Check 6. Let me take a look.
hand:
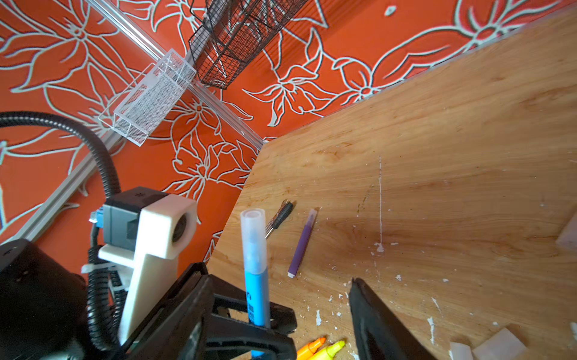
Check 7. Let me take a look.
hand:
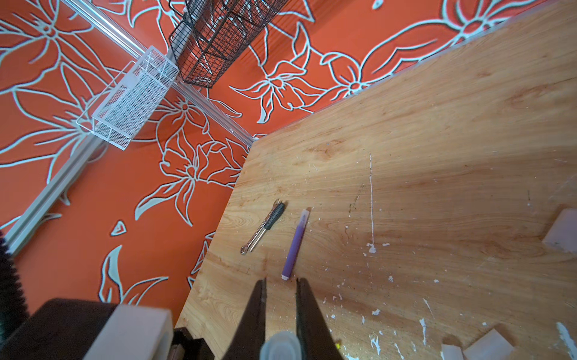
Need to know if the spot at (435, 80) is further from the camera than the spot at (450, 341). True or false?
True.
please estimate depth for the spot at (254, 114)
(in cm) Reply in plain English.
Somewhere near 77.1 centimetres.
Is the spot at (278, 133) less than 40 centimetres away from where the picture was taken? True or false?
False.
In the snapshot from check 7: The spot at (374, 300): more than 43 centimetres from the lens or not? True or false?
False.
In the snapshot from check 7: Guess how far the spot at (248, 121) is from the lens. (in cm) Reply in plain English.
I'd say 82.1 centimetres.
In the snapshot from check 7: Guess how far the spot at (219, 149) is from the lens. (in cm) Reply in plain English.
Estimated at 82.6 centimetres.
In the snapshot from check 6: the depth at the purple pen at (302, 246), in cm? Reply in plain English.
Its depth is about 40.7 centimetres.
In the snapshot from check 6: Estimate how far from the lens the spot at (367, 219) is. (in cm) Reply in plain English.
Depth: 34.6 centimetres.
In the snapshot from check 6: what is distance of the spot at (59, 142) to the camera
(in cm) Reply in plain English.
Estimated at 53.1 centimetres.
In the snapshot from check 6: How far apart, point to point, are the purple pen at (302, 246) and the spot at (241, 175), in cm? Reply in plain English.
Looks like 52.3 centimetres.
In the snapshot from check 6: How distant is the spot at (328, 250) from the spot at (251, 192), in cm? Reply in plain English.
Around 40.8 centimetres, point to point.
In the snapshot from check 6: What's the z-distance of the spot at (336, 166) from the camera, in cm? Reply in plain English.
Estimated at 47.5 centimetres.
